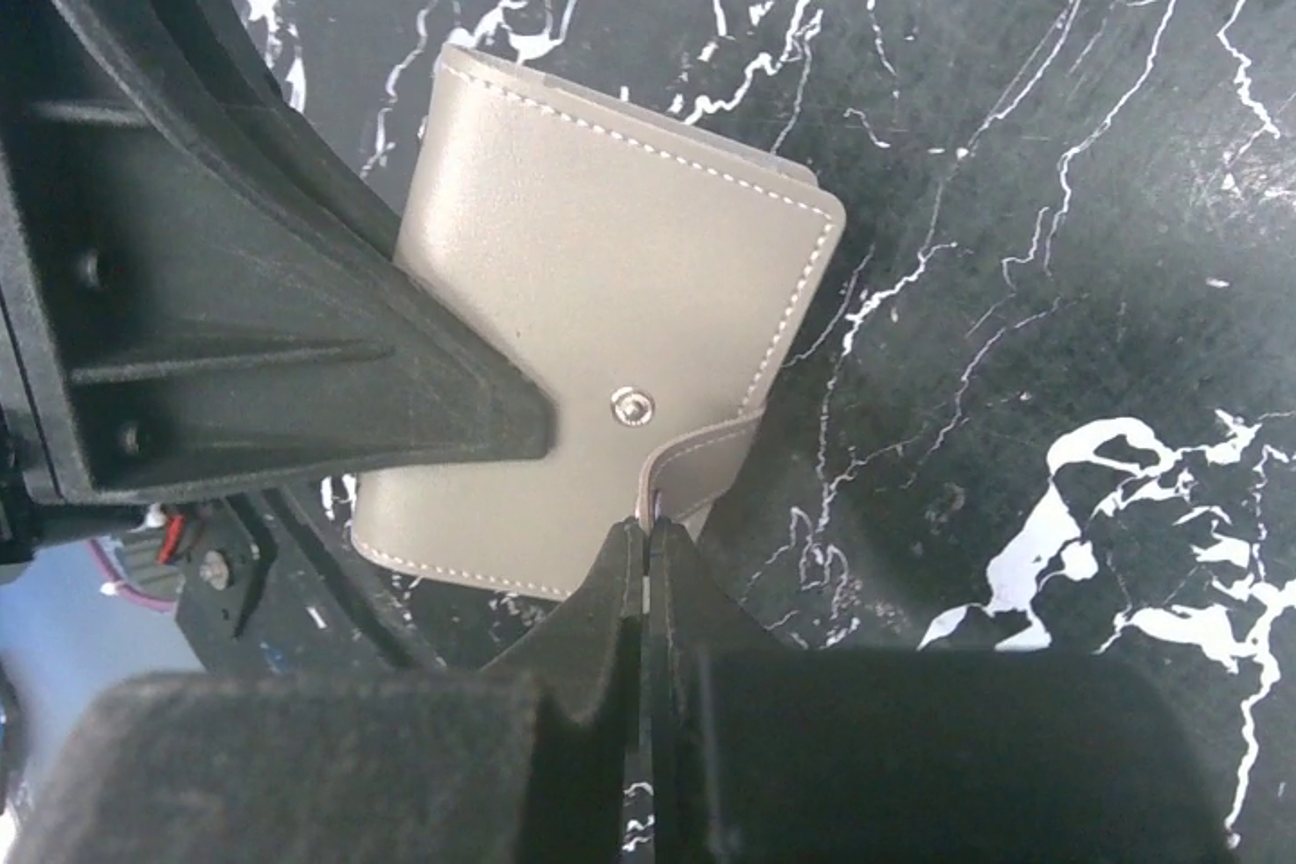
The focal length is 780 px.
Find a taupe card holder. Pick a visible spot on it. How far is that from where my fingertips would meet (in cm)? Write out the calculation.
Where the fingertips would meet: at (650, 540), depth ≈ 14.9 cm
Taupe card holder: at (618, 238), depth ≈ 14.1 cm
Ahead = object depth − fingertip depth = 14.1 − 14.9 = -0.8 cm
Right of the fingertips ≈ -0.6 cm
Down from the fingertips ≈ -5.5 cm
Total distance = √(ahead² + right² + down²) = √((-0.8)² + (-0.6)² + (-5.5)²) = 5.6 cm
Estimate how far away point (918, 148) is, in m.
0.168
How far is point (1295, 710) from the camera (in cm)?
14.4
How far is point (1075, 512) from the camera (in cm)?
16.1
